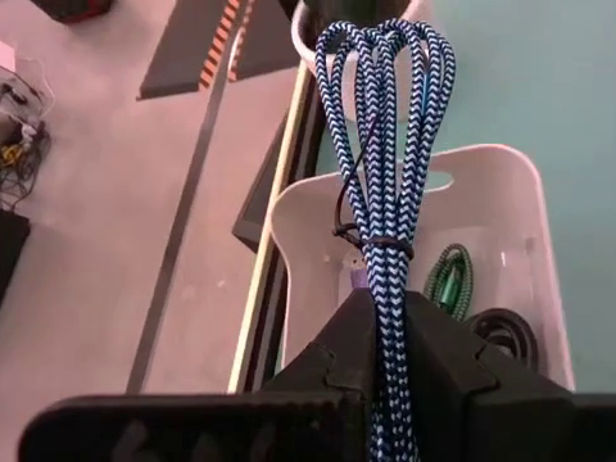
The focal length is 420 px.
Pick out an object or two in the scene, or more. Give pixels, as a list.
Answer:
- dark coiled cable (508,330)
- green cable (451,277)
- blue-and-white braided USB-C cable (380,153)
- white bin (529,193)

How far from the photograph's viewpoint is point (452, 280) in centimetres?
25.3

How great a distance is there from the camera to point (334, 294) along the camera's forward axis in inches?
11.60

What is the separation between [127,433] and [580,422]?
0.04 meters

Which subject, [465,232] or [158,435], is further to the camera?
[465,232]

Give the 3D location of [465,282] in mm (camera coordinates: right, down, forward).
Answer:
(98, 33, 250)

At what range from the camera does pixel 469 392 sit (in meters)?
0.06

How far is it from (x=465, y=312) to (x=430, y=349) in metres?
0.19

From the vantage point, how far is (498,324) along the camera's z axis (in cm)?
22.4

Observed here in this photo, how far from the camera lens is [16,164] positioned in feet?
7.30

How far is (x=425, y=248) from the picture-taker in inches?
10.87

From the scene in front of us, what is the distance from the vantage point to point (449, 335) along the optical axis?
76mm

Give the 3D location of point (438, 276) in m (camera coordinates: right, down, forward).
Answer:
(0.084, 0.029, 0.259)

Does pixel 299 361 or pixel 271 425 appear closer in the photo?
pixel 271 425

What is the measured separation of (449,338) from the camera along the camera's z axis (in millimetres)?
74

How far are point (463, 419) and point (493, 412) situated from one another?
0.034 ft

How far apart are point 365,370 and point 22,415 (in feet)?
6.55

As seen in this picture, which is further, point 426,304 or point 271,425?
point 426,304
